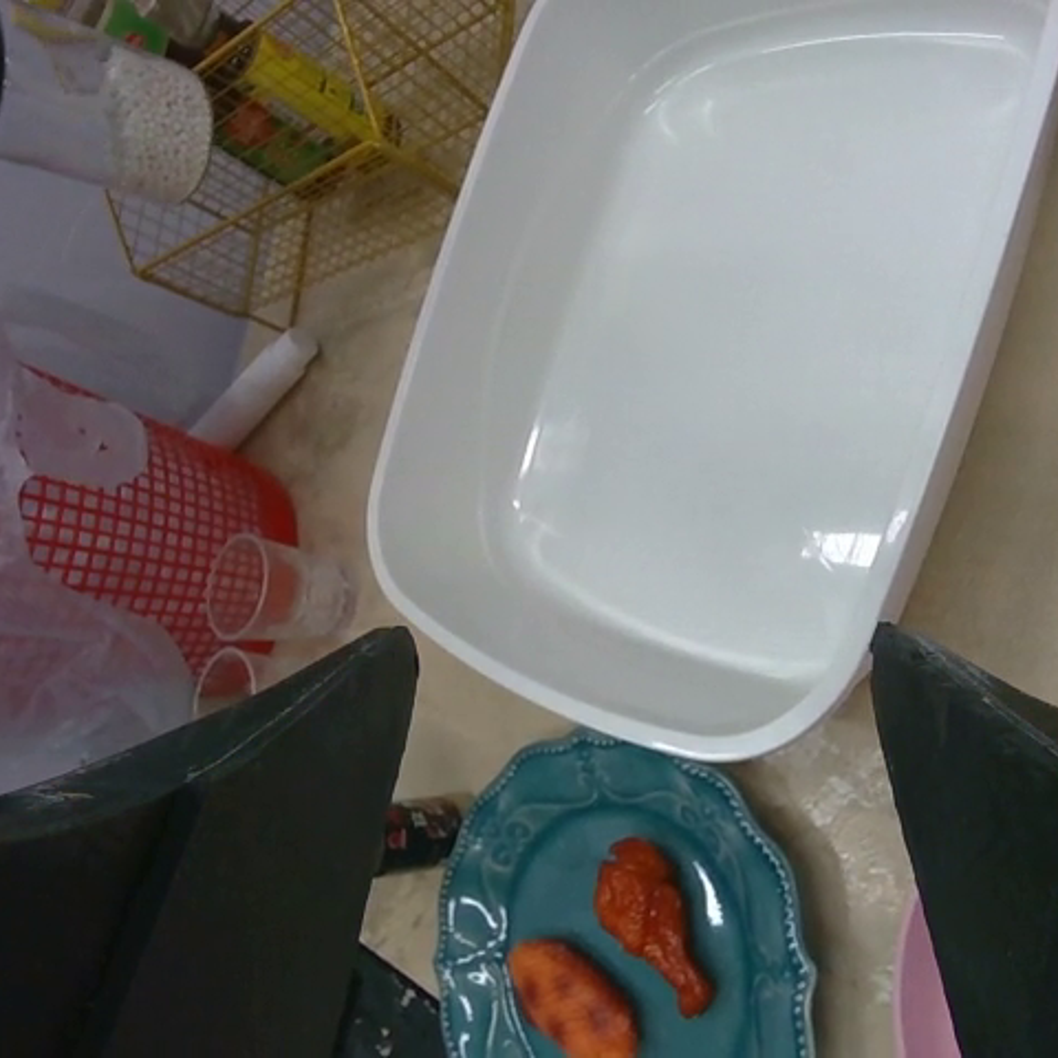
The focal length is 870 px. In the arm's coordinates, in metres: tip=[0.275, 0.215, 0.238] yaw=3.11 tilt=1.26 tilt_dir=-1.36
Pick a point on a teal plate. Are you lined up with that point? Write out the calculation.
Teal plate: pixel (571, 794)
Spot straight below the gripper: (999, 734)
Error right in the image ≈ -0.193 m
Error up in the image ≈ -0.019 m
Image right, in the arm's axes = (cos(yaw), sin(yaw)) = (cos(3.11), sin(3.11)) = (-1.000, 0.032)
Image up, in the arm's axes = (-sin(yaw), cos(yaw)) = (-0.032, -1.000)
Move = error right × image right + error up × image up = -0.193 × (-1.000, 0.032) + (-0.019) × (-0.032, -1.000) = (0.194, 0.013) m
Target = tip + move = (0.275, 0.215) + (0.194, 0.013) = (0.469, 0.228) m
Distance to move = √(0.194² + 0.013²) = 0.194 m
Lined up (within 0.02 m)? 0.194 ≥ 0.02, so no
